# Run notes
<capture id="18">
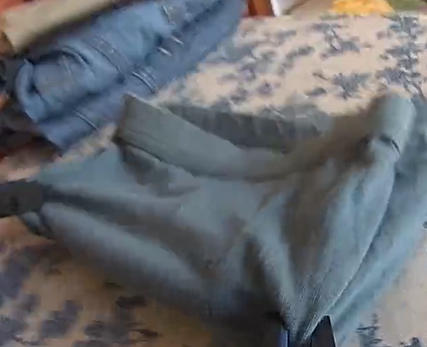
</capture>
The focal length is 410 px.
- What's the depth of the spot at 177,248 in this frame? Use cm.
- 17.9 cm
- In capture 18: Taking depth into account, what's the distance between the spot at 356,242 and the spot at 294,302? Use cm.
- 3.3 cm
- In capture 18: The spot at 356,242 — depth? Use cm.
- 13.3 cm
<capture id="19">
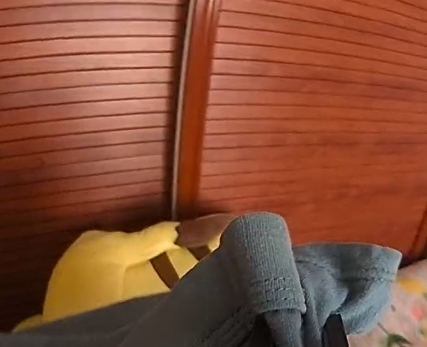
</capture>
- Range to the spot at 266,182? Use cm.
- 75.6 cm
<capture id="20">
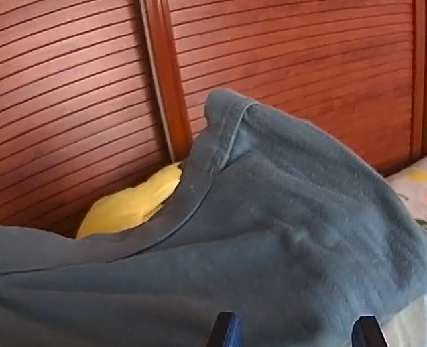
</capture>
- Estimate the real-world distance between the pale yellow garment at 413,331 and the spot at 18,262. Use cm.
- 19.0 cm
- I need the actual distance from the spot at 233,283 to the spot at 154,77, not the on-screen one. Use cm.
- 57.3 cm
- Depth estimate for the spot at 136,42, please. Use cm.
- 68.0 cm
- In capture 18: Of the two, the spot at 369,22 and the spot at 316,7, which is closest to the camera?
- the spot at 369,22
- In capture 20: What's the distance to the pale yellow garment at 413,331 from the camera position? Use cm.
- 13.9 cm
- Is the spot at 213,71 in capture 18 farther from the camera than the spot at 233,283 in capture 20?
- yes
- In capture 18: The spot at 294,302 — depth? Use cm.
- 11.9 cm
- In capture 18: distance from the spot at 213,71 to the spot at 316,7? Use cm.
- 106.2 cm
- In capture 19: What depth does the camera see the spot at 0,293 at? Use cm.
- 68.2 cm
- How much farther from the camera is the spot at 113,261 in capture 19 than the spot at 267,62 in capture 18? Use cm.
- 17.6 cm
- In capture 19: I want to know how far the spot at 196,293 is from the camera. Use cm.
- 13.2 cm
